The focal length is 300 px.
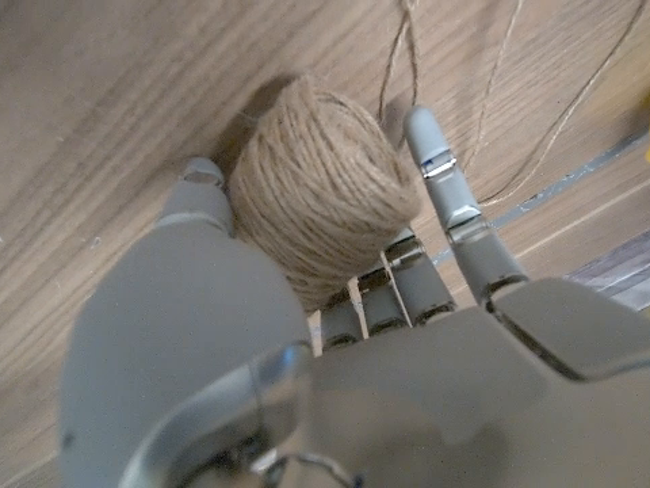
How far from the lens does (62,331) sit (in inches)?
7.62

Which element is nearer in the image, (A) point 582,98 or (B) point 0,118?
(B) point 0,118

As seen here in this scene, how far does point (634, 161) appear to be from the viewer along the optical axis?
27.0 centimetres

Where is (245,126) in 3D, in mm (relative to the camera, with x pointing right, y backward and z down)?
(-35, -136, -48)

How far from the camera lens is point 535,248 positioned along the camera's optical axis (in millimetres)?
341

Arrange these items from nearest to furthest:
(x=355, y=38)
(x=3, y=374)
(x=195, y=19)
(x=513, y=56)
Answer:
(x=195, y=19), (x=355, y=38), (x=513, y=56), (x=3, y=374)

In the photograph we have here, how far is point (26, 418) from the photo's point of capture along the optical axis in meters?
0.256

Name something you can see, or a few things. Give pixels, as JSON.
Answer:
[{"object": "loose thread", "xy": [409, 54]}]

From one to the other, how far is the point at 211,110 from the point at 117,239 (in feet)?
0.273

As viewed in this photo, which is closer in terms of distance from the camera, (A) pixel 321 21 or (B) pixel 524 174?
(A) pixel 321 21

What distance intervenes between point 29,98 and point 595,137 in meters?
0.327

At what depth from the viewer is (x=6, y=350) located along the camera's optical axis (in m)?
0.189

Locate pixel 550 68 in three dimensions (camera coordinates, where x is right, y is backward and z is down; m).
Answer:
(0.124, -0.166, -0.088)

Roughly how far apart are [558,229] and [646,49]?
0.605 feet

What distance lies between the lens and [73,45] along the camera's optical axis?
9.9 centimetres

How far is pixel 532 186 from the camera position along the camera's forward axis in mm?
246

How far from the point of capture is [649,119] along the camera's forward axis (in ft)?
0.756

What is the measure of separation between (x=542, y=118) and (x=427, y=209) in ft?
0.281
